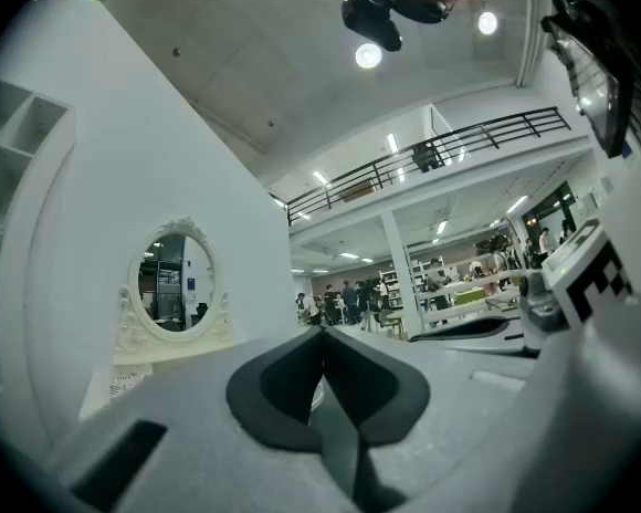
Give the depth of the spot at pixel [319, 108] relative to the camera. No need to be exact. approximately 3.5 metres
Compute the depth of the spot at pixel [275, 168] in camera coordinates. No need to be exact. approximately 4.9 metres
Estimate the distance between the camera and the spot at pixel [368, 147]. No need to be exact. approximately 4.5 metres
Along the optical axis, what's the offset from the spot at pixel [407, 274] to the spot at pixel [245, 118]? No need to be exact. approximately 0.8 metres
What distance is the spot at pixel [377, 233] from the camera at? No need to be exact. approximately 4.4 metres
